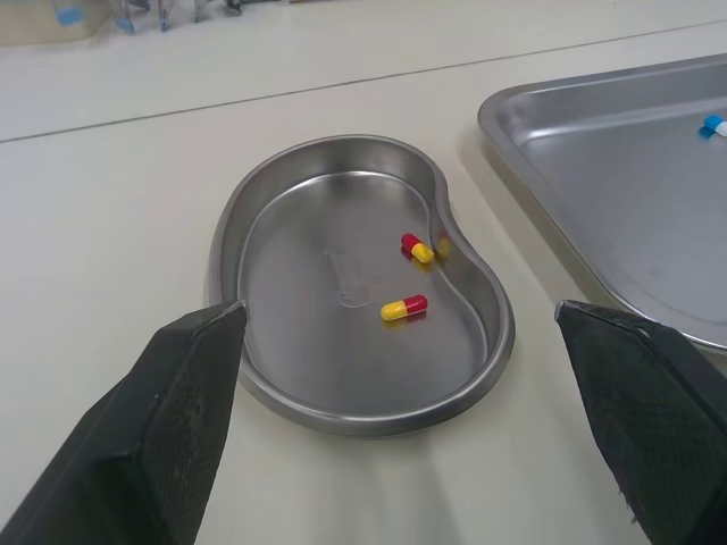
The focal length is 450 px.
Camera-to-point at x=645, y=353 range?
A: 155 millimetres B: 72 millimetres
B

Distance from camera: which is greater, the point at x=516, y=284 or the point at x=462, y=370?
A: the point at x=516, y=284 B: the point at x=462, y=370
A

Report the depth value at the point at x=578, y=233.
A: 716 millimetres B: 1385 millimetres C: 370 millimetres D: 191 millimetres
D

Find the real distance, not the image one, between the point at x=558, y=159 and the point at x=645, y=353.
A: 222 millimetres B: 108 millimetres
A

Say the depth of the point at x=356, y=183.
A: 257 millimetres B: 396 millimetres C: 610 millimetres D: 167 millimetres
A

